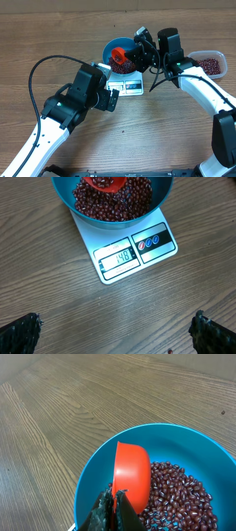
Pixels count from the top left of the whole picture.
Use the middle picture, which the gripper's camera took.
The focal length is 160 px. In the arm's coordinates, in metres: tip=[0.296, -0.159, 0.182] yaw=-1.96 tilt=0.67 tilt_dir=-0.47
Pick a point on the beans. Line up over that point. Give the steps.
Beans: pixel (125, 204)
Spot straight below the gripper: (110, 307)
Error right in the picture ≈ 0.020 m
Error up in the picture ≈ 0.168 m
Picture right, in the arm's axes = (cos(yaw), sin(yaw)) = (cos(-1.96), sin(-1.96)) = (-0.379, -0.925)
Picture up, in the arm's axes = (-sin(yaw), cos(yaw)) = (0.925, -0.379)
Move = error right * picture right + error up * picture up = 0.020 * (-0.379, -0.925) + 0.168 * (0.925, -0.379) = (0.148, -0.082) m
New position = tip + move = (0.296, -0.159) + (0.148, -0.082) = (0.444, -0.241) m
Distance to move = sqrt(0.148^2 + (-0.082)^2) = 0.169 m
Already lined up (within 0.02 m)? 0.169 >= 0.02, so no
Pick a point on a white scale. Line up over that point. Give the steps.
White scale: pixel (89, 243)
Spot straight below the gripper: (110, 307)
Error right in the picture ≈ -0.039 m
Error up in the picture ≈ 0.108 m
Picture right, in the arm's axes = (cos(yaw), sin(yaw)) = (cos(-1.96), sin(-1.96)) = (-0.379, -0.925)
Picture up, in the arm's axes = (-sin(yaw), cos(yaw)) = (0.925, -0.379)
Move = error right * picture right + error up * picture up = -0.039 * (-0.379, -0.925) + 0.108 * (0.925, -0.379) = (0.115, -0.005) m
New position = tip + move = (0.296, -0.159) + (0.115, -0.005) = (0.411, -0.164) m
Distance to move = sqrt(0.115^2 + (-0.005)^2) = 0.115 m
Already lined up (within 0.02 m)? 0.115 >= 0.02, so no
